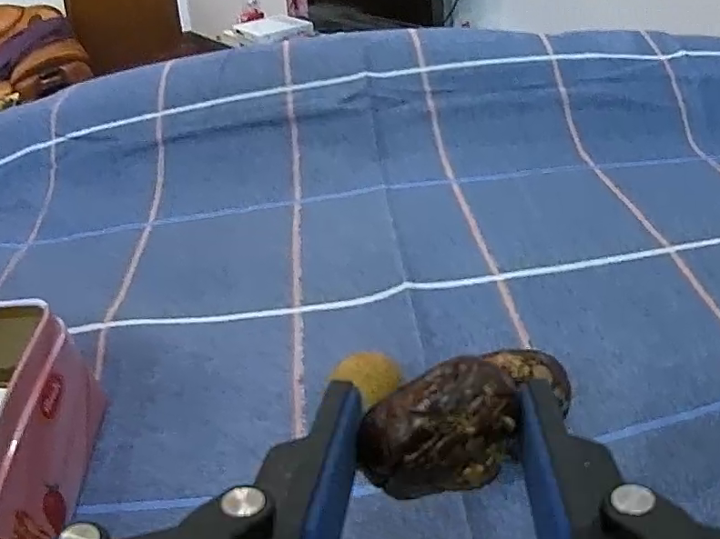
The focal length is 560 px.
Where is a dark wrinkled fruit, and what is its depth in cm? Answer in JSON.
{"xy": [445, 431], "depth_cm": 10.2}
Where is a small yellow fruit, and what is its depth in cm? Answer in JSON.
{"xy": [374, 374], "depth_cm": 17.7}
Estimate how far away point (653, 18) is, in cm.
112.7
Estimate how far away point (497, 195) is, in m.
0.305
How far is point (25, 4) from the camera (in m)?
2.797
